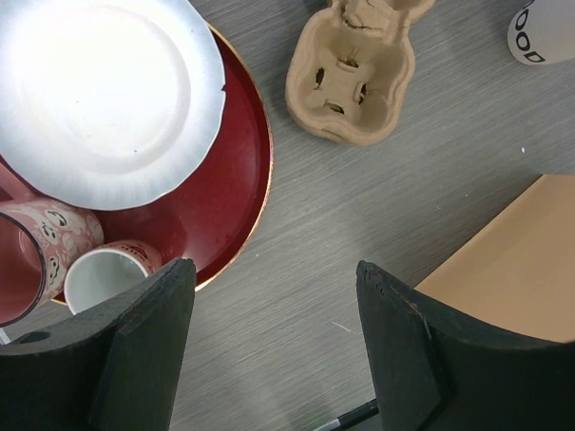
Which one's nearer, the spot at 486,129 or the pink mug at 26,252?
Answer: the pink mug at 26,252
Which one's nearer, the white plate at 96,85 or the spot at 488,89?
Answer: the white plate at 96,85
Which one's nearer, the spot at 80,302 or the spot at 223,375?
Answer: the spot at 80,302
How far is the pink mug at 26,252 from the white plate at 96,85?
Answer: 16.4 centimetres
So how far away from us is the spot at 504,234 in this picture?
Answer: 38.7 centimetres
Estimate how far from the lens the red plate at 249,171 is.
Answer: 37.4 centimetres
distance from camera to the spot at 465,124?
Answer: 40.2 centimetres
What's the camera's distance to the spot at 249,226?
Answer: 37.0 centimetres
